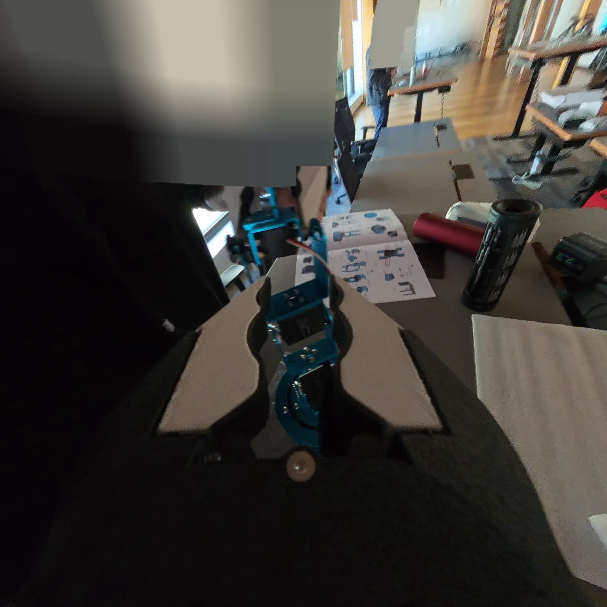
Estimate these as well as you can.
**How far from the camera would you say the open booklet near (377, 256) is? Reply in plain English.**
The open booklet near (377, 256) has a depth from the camera of 61.4 centimetres.

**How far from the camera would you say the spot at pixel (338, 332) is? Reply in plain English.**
The spot at pixel (338, 332) has a depth from the camera of 10.7 centimetres.

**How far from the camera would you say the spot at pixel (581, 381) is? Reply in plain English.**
The spot at pixel (581, 381) has a depth from the camera of 33.5 centimetres.

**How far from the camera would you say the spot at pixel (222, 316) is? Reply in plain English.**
The spot at pixel (222, 316) has a depth from the camera of 10.1 centimetres.

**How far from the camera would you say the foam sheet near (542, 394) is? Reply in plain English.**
The foam sheet near (542, 394) has a depth from the camera of 33.4 centimetres.

